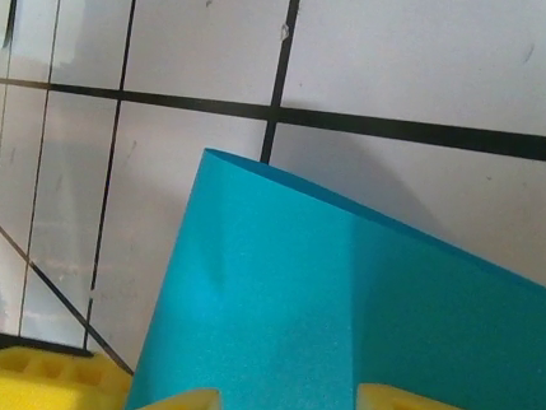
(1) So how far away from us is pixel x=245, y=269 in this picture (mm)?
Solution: approximately 106 mm
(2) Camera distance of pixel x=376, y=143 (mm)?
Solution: approximately 105 mm
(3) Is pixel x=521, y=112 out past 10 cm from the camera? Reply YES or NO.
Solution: NO
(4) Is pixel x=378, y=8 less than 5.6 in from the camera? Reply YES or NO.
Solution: YES
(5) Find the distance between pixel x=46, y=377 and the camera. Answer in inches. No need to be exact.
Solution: approximately 6 in
